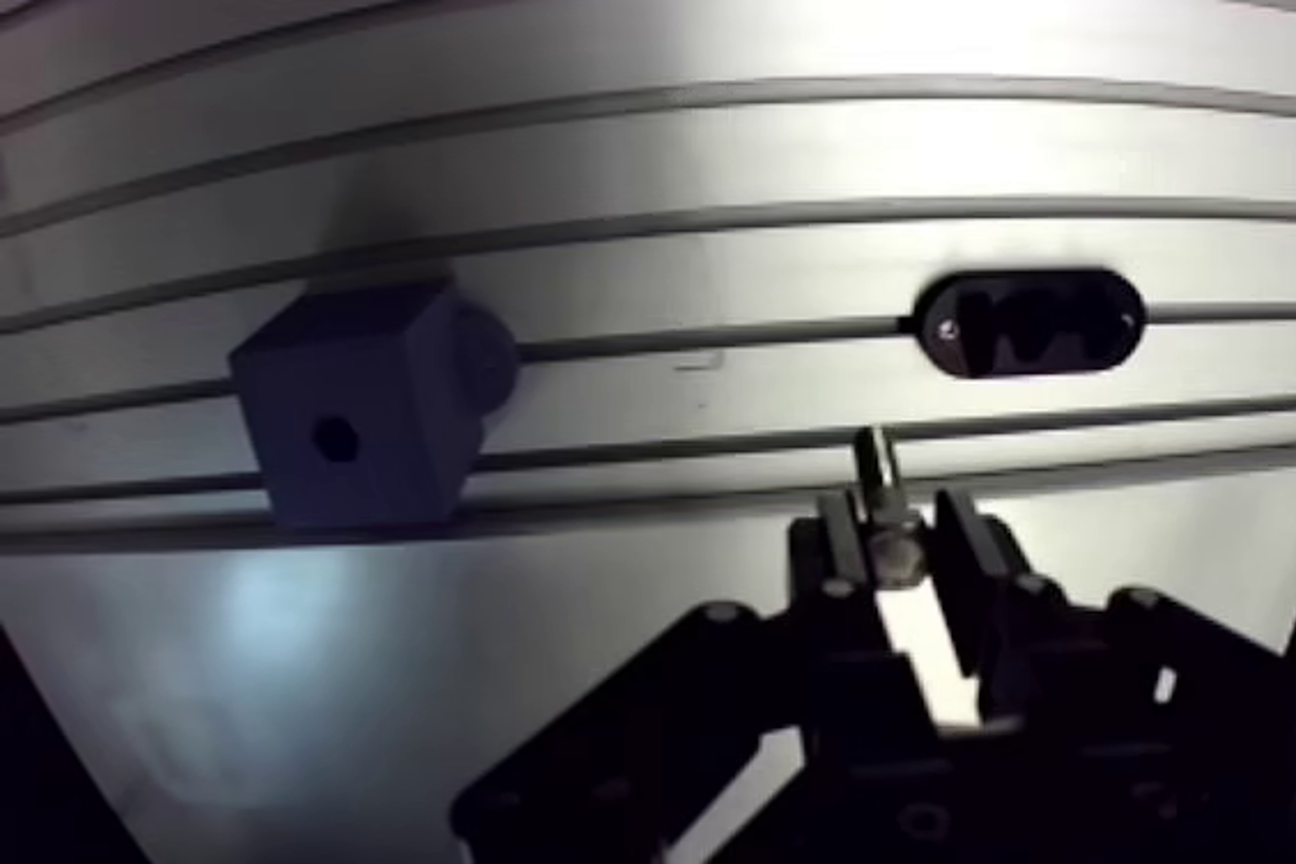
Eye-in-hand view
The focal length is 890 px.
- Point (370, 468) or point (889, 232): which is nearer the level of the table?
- point (889, 232)
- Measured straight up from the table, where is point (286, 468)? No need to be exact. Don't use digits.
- seven centimetres
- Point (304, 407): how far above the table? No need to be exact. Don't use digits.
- seven centimetres
